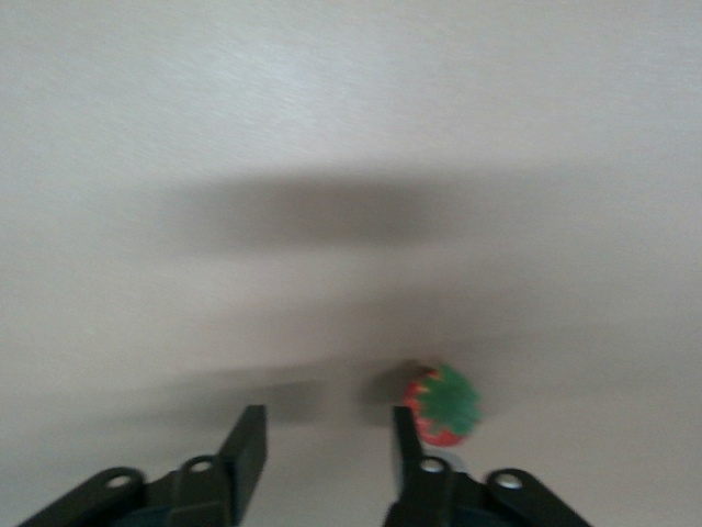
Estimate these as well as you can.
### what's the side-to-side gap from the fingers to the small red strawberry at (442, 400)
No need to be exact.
0.05 m to the right

